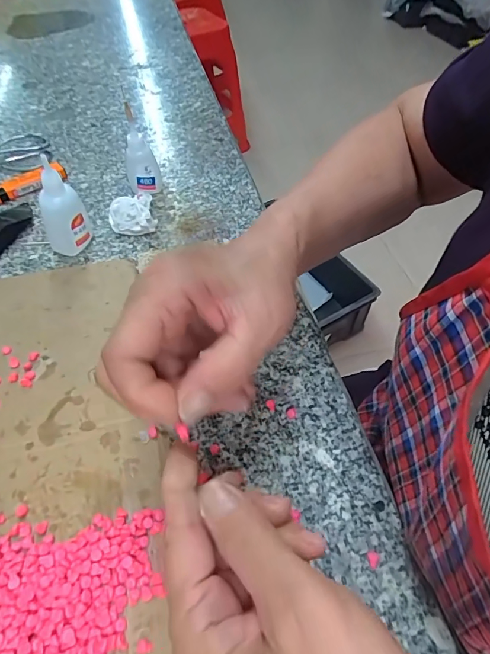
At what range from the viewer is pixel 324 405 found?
0.28m

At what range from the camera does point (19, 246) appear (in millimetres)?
389

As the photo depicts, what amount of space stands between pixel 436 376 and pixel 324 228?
11.3 centimetres

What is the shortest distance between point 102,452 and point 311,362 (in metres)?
0.16

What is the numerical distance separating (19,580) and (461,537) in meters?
0.22

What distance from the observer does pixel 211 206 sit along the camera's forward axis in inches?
16.71

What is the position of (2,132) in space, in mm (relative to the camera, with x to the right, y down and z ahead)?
(-324, -260, 526)

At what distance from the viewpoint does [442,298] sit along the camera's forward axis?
21.3 cm

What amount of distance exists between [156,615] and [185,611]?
0.09m

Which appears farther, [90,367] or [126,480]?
[90,367]

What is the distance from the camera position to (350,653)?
0.376 feet

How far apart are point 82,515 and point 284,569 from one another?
0.16 meters

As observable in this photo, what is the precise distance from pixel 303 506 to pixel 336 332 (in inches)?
35.14

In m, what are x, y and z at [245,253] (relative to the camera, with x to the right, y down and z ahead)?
(0.000, -0.037, 0.201)

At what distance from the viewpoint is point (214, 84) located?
185.6 centimetres

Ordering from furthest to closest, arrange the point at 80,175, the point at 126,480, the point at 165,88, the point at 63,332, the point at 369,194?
the point at 165,88 → the point at 80,175 → the point at 63,332 → the point at 369,194 → the point at 126,480

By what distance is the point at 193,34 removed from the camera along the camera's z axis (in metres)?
1.46

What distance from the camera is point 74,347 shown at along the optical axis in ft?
1.02

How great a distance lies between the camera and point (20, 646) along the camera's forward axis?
0.20 m

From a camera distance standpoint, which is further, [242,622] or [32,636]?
[32,636]

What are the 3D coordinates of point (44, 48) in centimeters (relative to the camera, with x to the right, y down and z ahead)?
(-35.2, -48.9, 69.3)

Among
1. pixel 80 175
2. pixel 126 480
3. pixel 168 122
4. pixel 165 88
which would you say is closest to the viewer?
pixel 126 480

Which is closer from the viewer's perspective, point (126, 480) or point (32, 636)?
point (32, 636)
